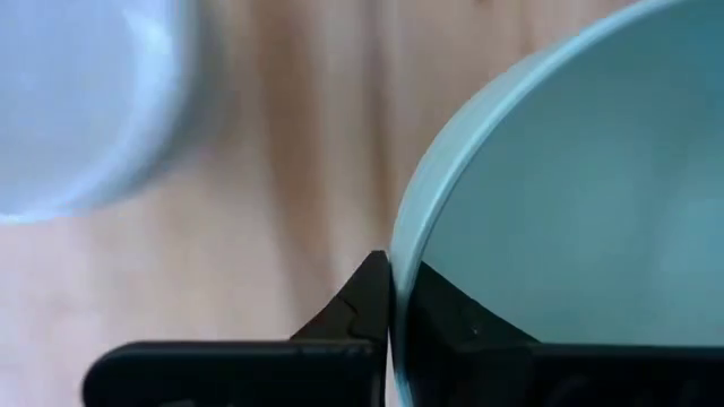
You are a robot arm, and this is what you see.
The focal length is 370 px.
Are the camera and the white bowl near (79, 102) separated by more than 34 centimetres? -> No.
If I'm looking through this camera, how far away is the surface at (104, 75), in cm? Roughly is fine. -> 21 centimetres.
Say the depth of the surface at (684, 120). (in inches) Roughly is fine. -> 5 inches.
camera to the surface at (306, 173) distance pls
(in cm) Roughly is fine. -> 25 centimetres.
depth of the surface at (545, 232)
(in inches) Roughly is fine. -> 5 inches.
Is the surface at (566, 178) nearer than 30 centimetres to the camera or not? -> Yes.
